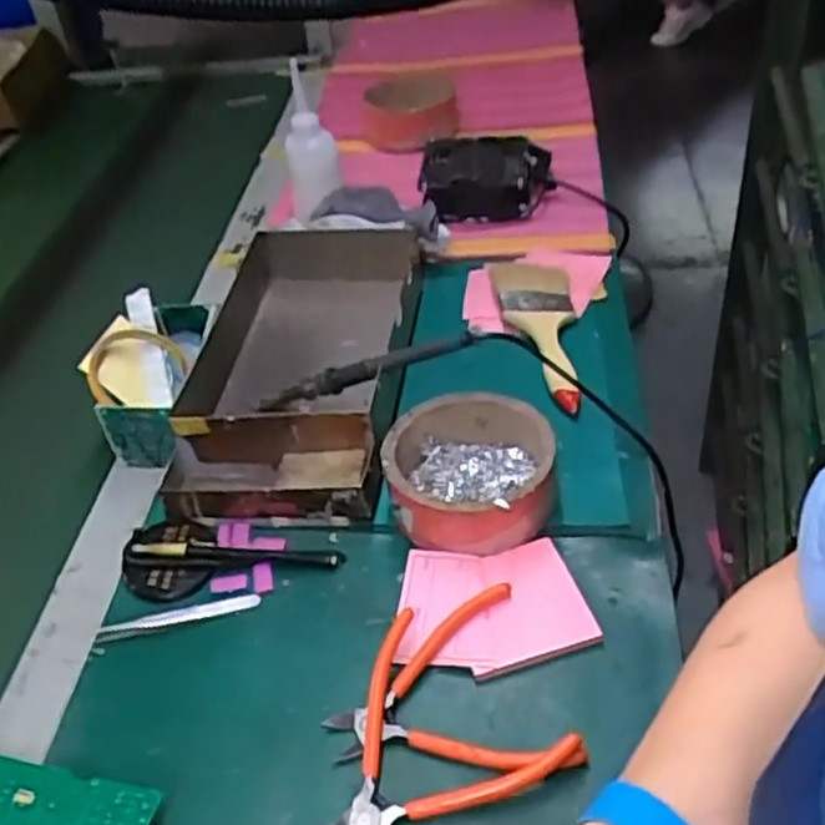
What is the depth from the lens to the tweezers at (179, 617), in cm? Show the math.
Opposite edges: (96, 635), (261, 598)
Real size across the line of sight ≈ 11.8 cm
Size in the image = √((261 - 96)² + (635 - 598)²) = 169 px
Focal length ≈ 870 px
Depth = focal length · real size / size in the image = 870 · 11.8 / 169 = 60.7 cm
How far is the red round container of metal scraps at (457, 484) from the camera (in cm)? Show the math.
Opposite edges: (382, 471), (555, 471)
Real size across the line of sight ≈ 12.7 cm
Size in the image = 555 - 382 = 173 px
Depth = focal length · real size / size in the image = 870 · 12.7 / 173 = 63.9 cm
